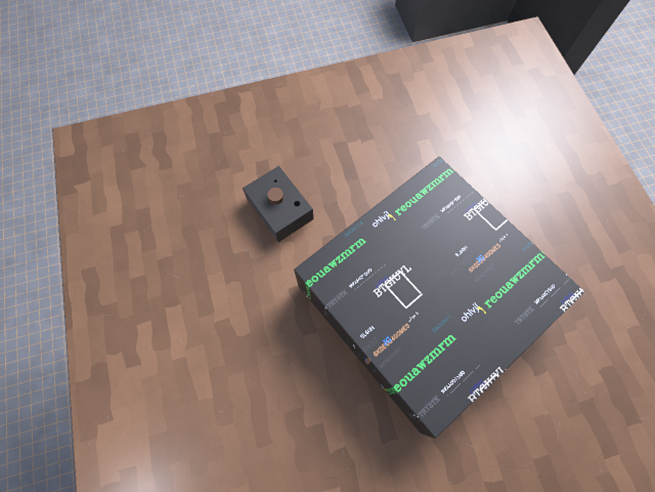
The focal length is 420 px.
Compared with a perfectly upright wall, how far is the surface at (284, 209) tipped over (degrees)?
89 deg
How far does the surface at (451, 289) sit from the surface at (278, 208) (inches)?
9.6 inches
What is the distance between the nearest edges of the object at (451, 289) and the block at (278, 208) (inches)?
2.5 inches
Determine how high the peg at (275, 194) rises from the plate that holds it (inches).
0.4 inches
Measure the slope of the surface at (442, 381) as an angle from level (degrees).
0 deg
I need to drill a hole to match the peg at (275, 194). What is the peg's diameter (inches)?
0.8 inches
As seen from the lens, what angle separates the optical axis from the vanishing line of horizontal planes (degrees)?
70 deg
